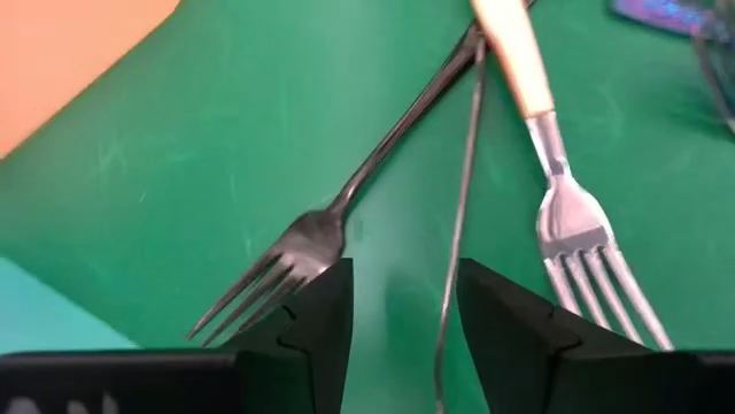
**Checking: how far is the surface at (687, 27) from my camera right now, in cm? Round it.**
Approx. 14 centimeters.

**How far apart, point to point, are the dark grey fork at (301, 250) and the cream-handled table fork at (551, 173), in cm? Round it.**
Approx. 10 centimeters.

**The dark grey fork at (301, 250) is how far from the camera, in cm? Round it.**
Approx. 15 centimeters.

